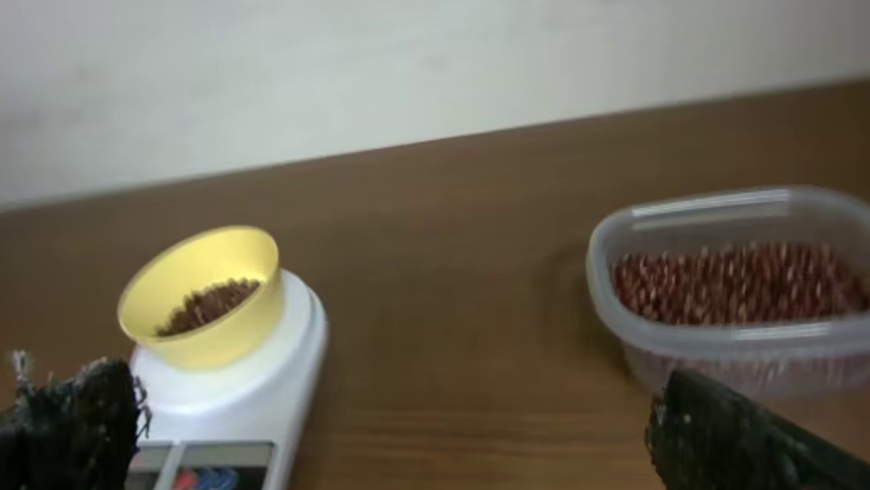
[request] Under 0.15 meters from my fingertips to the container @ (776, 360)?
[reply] no
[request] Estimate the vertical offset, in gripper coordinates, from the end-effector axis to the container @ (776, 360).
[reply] down 0.121 meters
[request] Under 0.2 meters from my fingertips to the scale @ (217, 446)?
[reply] no
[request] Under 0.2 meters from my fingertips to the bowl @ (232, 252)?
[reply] no
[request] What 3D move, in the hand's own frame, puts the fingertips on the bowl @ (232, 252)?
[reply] left 0.142 meters; down 0.161 meters; forward 0.316 meters
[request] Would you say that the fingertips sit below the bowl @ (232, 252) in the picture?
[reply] yes
